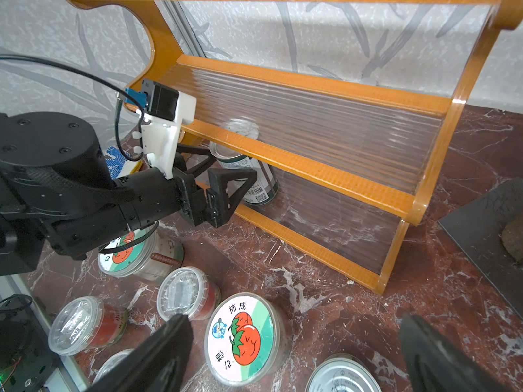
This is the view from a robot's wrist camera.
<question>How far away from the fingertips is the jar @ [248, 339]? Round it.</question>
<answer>about 7 in</answer>
